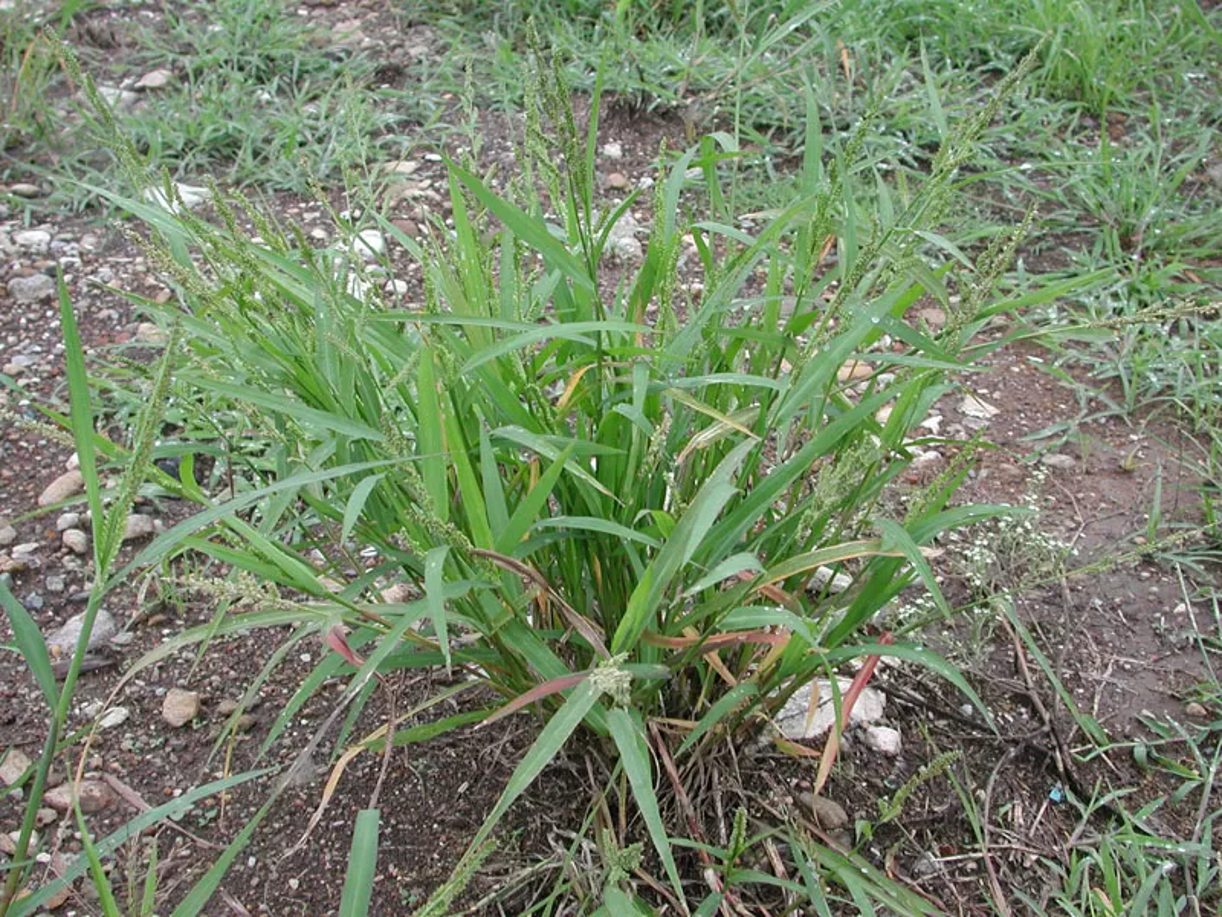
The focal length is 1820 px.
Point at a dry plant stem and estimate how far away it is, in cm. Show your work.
Pixel: (1040, 708)
Edges: (1004, 618), (1073, 786)
Apparent span = sqrt((1073 - 1004)^2 + (786 - 618)^2) = 182 px
Physical span: about 13.1 cm
Depth = focal length * physical span / apparent span = 1820 * 13.1 / 182 = 131.0 cm
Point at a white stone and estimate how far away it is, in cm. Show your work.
Pixel: (827, 709)
Edges: (776, 719), (886, 699)
Apparent span = sqrt((886 - 776)^2 + (719 - 699)^2) = 112 px
Physical span: about 8.2 cm
Depth = focal length * physical span / apparent span = 1820 * 8.2 / 112 = 133.2 cm
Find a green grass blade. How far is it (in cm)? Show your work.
Pixel: (642, 784)
Edges: (617, 706), (680, 899)
Apparent span = sqrt((680 - 617)^2 + (899 - 706)^2) = 203 px
Physical span: about 11.1 cm
Depth = focal length * physical span / apparent span = 1820 * 11.1 / 203 = 99.5 cm
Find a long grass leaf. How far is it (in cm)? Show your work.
Pixel: (541, 752)
Edges: (471, 848), (593, 683)
Apparent span = sqrt((593 - 471)^2 + (848 - 683)^2) = 205 px
Physical span: about 11.1 cm
Depth = focal length * physical span / apparent span = 1820 * 11.1 / 205 = 98.5 cm
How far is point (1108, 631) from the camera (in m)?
1.428
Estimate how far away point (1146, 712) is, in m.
1.357
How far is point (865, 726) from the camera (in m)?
1.324
